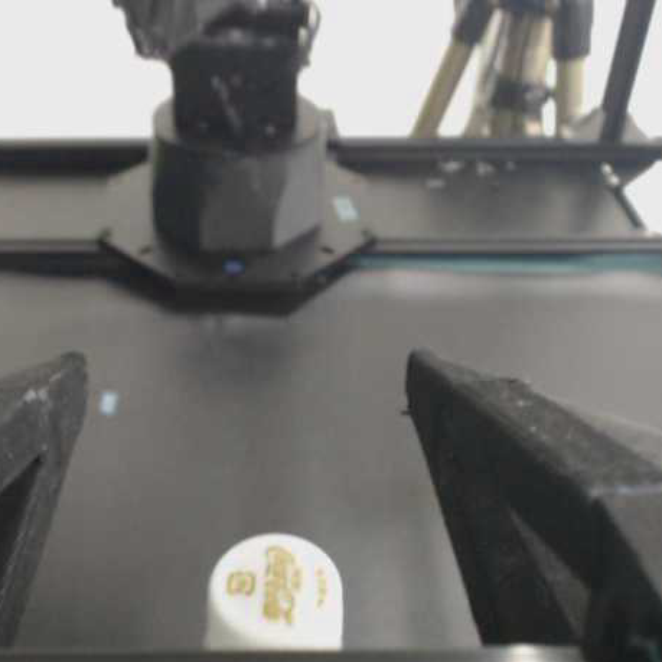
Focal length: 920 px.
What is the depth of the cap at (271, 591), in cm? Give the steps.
Actual size: about 2.6 cm
Edge pixels: (208, 590), (342, 593)
Apparent size = sqrt((342 - 208)^2 + (593 - 590)^2) = 134 px
Depth = focal length * actual size / apparent size = 920 * 2.6 / 134 = 17.9 cm
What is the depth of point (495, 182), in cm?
73.6
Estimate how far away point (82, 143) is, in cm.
73.0
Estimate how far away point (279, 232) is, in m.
0.586
